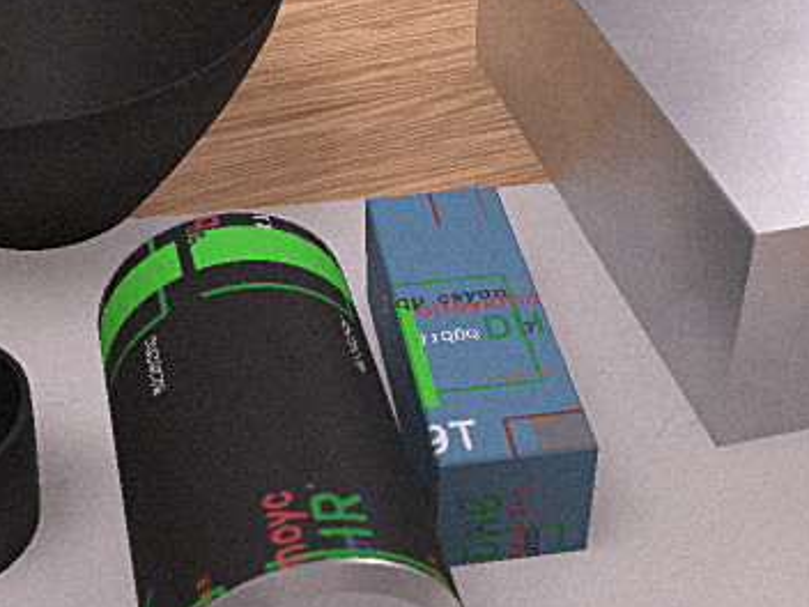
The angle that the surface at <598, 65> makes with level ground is 90 deg.
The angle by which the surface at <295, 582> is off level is 44 deg.
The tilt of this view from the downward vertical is 49 deg.
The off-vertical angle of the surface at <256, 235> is 75 deg.
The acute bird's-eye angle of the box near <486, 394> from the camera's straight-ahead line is 11 deg.
